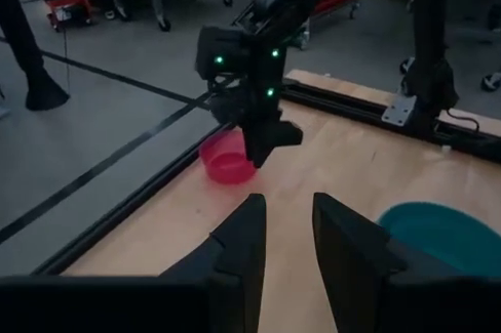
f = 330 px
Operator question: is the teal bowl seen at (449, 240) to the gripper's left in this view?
Nope.
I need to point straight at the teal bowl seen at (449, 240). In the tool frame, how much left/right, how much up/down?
The gripper should go 21.1 cm to the right and 17.6 cm down.
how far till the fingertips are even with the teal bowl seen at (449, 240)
Still 23.6 cm.
